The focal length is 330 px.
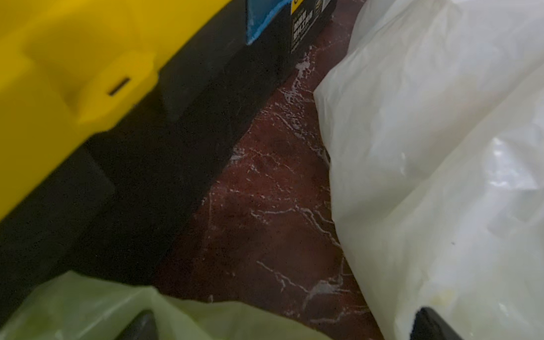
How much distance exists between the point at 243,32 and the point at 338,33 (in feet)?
0.656

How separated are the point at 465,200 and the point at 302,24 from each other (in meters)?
0.196

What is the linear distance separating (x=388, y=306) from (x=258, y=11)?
134 millimetres

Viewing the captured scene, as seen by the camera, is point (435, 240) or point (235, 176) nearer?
point (435, 240)

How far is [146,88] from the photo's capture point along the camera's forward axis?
0.101 m

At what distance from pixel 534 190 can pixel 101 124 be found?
12.1 cm

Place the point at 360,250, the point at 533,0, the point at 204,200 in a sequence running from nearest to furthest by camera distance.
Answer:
the point at 533,0
the point at 360,250
the point at 204,200

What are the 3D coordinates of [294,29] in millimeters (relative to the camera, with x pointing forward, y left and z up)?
(240, -17, 99)

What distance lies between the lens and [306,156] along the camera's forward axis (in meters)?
0.247

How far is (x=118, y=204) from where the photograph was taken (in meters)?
0.126

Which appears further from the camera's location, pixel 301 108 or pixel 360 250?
pixel 301 108

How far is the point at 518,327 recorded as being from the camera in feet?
0.398

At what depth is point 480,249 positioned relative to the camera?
0.358 ft

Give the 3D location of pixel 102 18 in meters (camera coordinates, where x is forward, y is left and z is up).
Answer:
(0.085, 0.044, 0.037)

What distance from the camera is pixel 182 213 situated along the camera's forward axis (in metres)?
0.200

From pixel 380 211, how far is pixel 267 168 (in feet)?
0.367

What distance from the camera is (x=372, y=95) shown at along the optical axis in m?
0.137

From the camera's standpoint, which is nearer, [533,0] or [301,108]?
[533,0]

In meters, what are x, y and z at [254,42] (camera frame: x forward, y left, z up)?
(0.171, 0.009, 0.063)

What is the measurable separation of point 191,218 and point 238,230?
0.104 ft

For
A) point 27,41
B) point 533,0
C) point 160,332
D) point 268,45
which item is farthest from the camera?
point 268,45

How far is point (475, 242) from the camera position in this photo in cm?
10.8

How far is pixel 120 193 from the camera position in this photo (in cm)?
12.4
